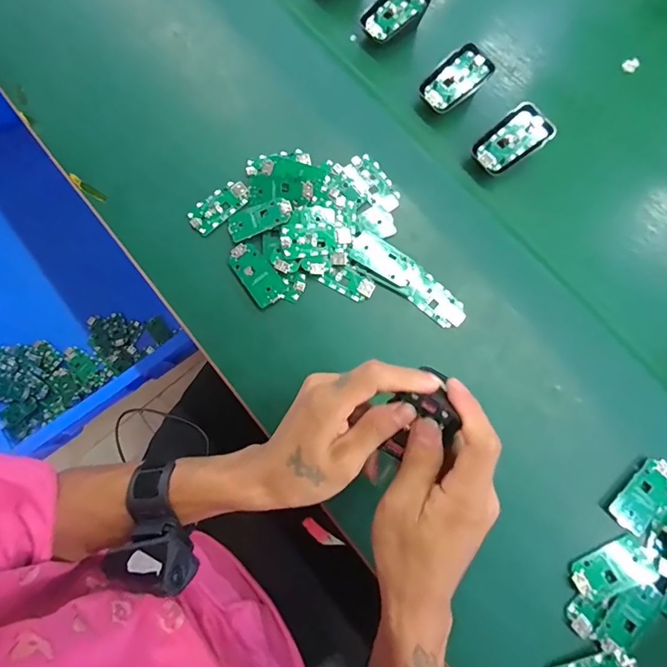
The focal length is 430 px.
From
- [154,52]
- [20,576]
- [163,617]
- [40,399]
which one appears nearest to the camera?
[20,576]

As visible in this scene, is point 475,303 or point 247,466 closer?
point 247,466

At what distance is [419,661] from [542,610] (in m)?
0.160

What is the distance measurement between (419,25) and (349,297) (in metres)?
0.331

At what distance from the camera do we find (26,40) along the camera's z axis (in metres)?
0.406

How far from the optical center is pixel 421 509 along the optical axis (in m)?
0.290

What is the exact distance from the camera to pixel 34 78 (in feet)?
1.366

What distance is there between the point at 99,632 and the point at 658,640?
1.408 ft

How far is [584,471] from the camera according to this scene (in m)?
0.411

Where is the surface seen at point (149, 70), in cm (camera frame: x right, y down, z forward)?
(-20.1, -28.8, 43.0)

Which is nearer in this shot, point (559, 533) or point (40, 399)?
point (559, 533)

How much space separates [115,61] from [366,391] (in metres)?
0.448

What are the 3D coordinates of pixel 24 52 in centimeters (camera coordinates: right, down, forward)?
(-33.5, -30.4, 40.9)

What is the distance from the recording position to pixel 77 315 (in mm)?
858

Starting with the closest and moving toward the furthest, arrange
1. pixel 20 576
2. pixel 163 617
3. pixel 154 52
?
pixel 20 576
pixel 163 617
pixel 154 52

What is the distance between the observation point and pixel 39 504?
0.314 meters

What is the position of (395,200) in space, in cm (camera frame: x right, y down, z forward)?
(5.8, -13.3, 42.2)

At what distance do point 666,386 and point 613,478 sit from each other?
11.5 centimetres

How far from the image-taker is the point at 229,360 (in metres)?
0.394

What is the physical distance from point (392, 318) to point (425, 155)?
0.185m

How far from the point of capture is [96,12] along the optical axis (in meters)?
0.422

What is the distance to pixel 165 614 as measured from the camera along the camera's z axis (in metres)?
0.388
